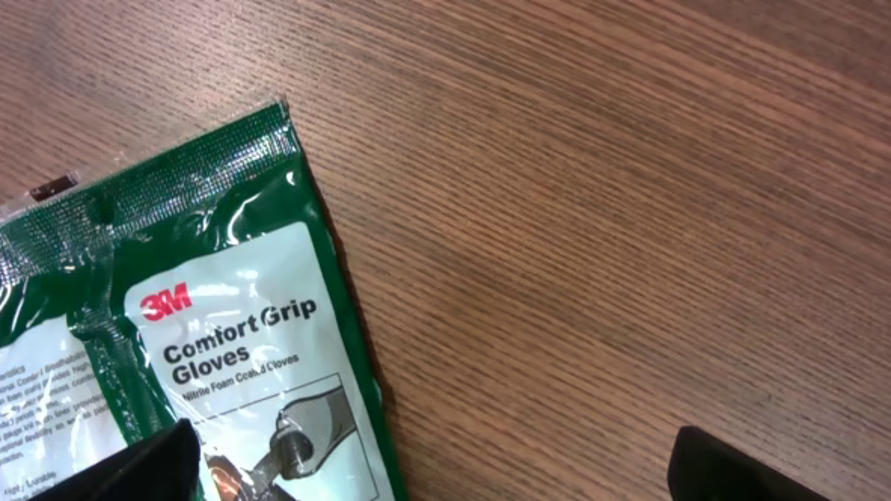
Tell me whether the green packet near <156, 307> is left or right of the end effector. left
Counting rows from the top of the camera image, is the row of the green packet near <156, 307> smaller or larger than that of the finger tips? smaller
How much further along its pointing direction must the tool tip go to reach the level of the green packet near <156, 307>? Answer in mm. 59
